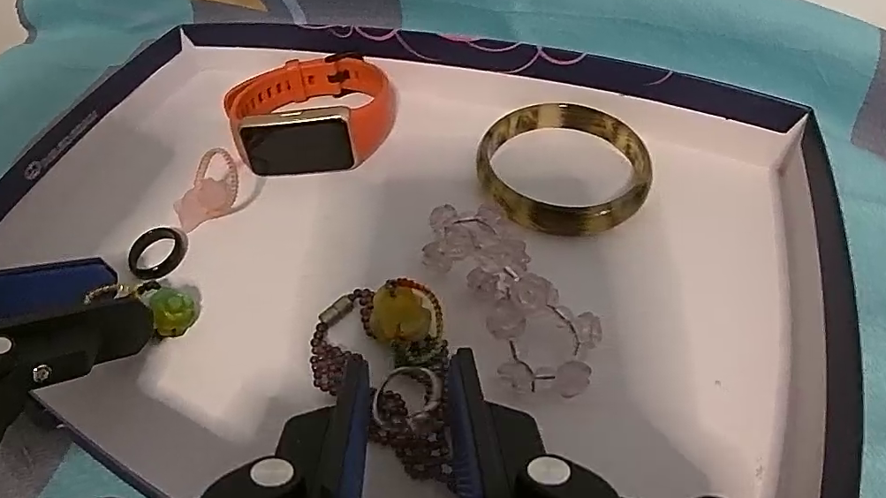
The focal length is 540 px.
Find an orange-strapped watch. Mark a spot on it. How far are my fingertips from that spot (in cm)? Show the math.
Where the fingertips would meet: pixel (409, 386), depth ~ 12.9 cm
Orange-strapped watch: pixel (330, 139), depth ~ 18.9 cm
Ahead = object depth - fingertip depth = 18.9 - 12.9 = 6.0 cm
Right of the fingertips ~ -2.7 cm
Down from the fingertips ~ -7.1 cm
Distance = sqrt(ahead**2 + right**2 + down**2) = sqrt(6.0**2 + (-2.7)**2 + (-7.1)**2) = 9.7 cm
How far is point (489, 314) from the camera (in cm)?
14.7
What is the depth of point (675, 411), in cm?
12.4
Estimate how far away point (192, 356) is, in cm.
15.3
